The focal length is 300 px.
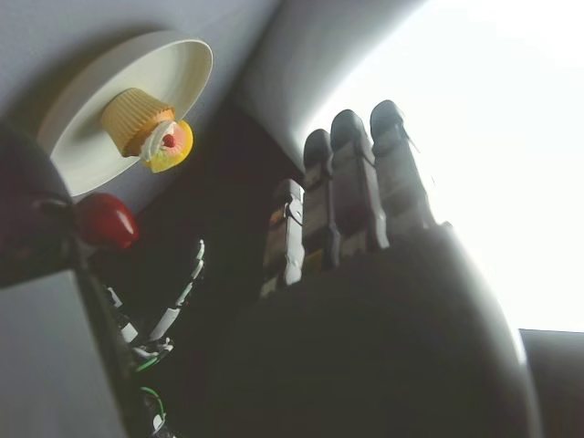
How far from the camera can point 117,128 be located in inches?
11.29
